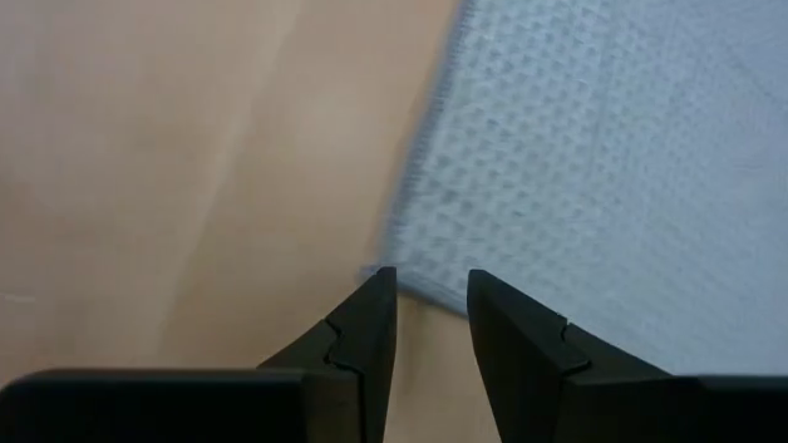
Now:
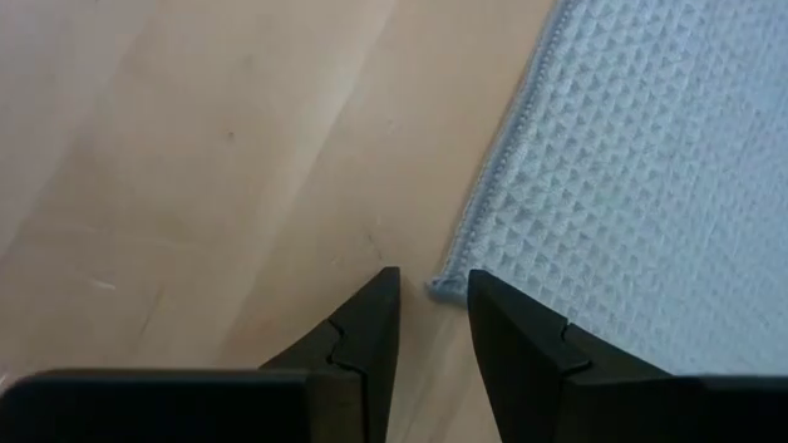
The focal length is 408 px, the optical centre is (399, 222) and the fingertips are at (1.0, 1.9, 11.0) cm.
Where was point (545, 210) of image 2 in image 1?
[472, 190]
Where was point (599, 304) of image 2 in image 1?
[542, 278]
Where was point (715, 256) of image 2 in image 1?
[652, 224]
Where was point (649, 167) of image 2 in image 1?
[574, 142]
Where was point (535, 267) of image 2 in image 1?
[470, 247]
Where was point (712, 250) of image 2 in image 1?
[652, 217]
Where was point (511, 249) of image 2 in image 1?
[442, 230]
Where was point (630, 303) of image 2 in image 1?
[575, 274]
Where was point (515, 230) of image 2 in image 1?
[443, 212]
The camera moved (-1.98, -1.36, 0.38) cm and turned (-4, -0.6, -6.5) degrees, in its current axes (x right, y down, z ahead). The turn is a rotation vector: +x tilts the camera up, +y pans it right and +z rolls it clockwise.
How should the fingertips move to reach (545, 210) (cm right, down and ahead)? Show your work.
Match in image 1: (472, 190)
Lens distortion: small
Corrected for the turn = (472, 190) rotated by (4, 0.6, 6.5) degrees = (482, 170)
Shift in x = 482 - 545 = -63 px
Pixels from centre = 482 - 399 = 83 px
Depth = (focal length × move right - pixels from centre × move ahead) / shift = (408 × (-1.98) - 83 × 0.38) / (-63) = (-807.84 - 31.54) / (-63) = -839.38 / (-63) = 13.3 cm
Right of the camera = (x - centre x) × depth / focal length = (545 - 399) × 13.3 / 408 = 4.8 cm
Down from the camera = (y - centre y) × depth / focal length = (210 - 222) × 13.3 / 408 = -0.4 cm
Offset = (right, down, depth) - fingertips = (4.8, -0.4, 13.3) - (1.0, 1.9, 11.0) = (3.8, -2.3, 2.3) cm
Between the fingers? no
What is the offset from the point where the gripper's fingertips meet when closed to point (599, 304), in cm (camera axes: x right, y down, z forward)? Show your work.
Match in image 1: (542, 278)
Lens distortion: small
Corrected for the turn = (542, 278) rotated by (4, 0.6, 6.5) degrees = (540, 265)
Shift in x = 540 - 599 = -59 px
Pixels from centre = 540 - 399 = 141 px
Depth = (focal length × move right - pixels from centre × move ahead) / shift = (408 × (-1.98) - 141 × 0.38) / (-59) = (-807.84 - 53.58) / (-59) = -861.42 / (-59) = 14.6 cm
Right of the camera = (x - centre x) × depth / focal length = (599 - 399) × 14.6 / 408 = 7.2 cm
Down from the camera = (y - centre y) × depth / focal length = (304 - 222) × 14.6 / 408 = 2.9 cm
Offset = (right, down, depth) - fingertips = (7.2, 2.9, 14.6) - (1.0, 1.9, 11.0) = (6.2, 1.0, 3.6) cm
Between the fingers? no
